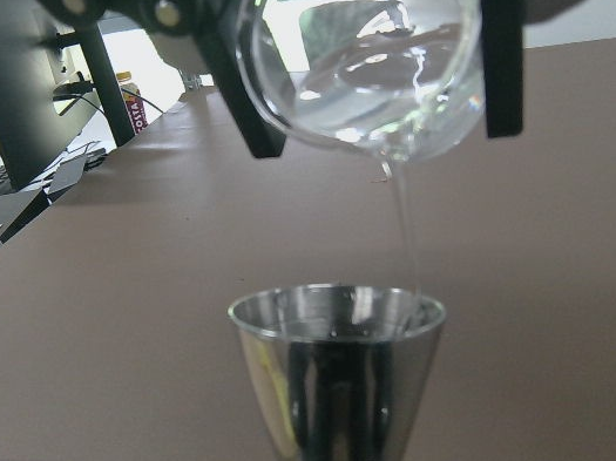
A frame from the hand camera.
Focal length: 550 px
**How far does the steel jigger at <336, 385> lie from the point of view of this shot in centimetres? Just the number.**
11.1

**Give me the range from the camera to pixel <360, 170>. Answer in centimetres. Just the number.**
69.9

**Looking at this photo, what's the depth of pixel <169, 391> in centimetres? Just the number.**
40.3

